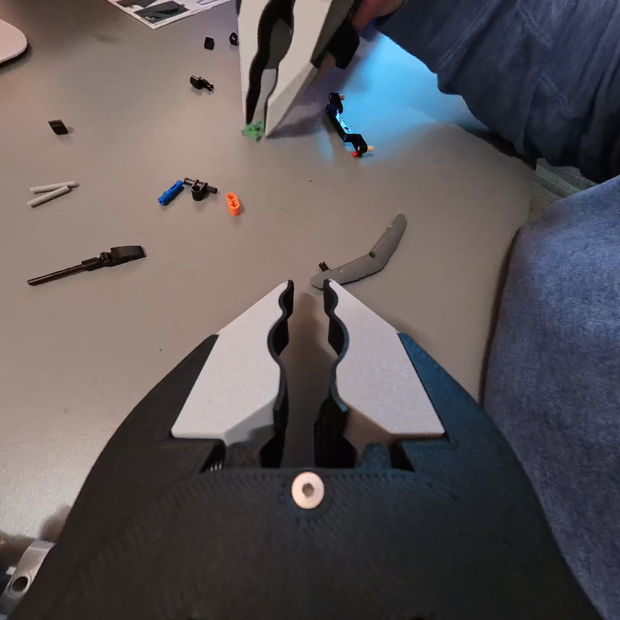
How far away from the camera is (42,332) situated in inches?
5.49

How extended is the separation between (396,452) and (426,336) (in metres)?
0.146

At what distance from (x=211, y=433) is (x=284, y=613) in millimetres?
36

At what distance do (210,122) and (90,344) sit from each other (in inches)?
8.14

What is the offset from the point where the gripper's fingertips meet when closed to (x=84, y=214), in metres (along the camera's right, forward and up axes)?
(-0.148, 0.019, 0.047)

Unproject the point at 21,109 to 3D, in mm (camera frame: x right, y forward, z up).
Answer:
(-212, 191, 147)

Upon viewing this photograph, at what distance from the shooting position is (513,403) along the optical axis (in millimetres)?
156

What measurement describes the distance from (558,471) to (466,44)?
13.32 inches

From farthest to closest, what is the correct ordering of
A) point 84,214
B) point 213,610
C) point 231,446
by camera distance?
1. point 84,214
2. point 231,446
3. point 213,610

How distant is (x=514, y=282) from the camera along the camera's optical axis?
0.664 ft

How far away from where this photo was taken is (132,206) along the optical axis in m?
0.181

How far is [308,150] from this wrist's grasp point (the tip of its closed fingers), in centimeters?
16.3

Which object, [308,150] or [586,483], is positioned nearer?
[586,483]

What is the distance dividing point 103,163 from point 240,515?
0.803ft

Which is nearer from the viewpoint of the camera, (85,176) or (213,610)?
(213,610)

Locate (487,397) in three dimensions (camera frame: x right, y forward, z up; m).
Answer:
(0.119, 0.175, -0.058)

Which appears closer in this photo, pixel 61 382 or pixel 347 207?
pixel 61 382

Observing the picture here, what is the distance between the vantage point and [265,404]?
0.227ft

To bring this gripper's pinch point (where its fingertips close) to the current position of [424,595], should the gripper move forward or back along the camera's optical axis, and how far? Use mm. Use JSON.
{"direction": "back", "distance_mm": 114}

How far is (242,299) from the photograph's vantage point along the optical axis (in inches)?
6.78

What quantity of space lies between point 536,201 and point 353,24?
0.260 metres

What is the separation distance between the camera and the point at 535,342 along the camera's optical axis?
6.26 inches

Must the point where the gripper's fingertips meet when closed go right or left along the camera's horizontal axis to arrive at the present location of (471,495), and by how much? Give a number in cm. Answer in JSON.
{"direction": "right", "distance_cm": 3.2}

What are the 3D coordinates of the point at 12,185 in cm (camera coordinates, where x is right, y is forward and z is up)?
(-19.1, 16.7, 8.0)

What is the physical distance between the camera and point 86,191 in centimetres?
17.7

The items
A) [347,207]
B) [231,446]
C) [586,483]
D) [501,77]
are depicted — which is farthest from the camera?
[501,77]

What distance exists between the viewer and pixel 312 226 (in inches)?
8.24
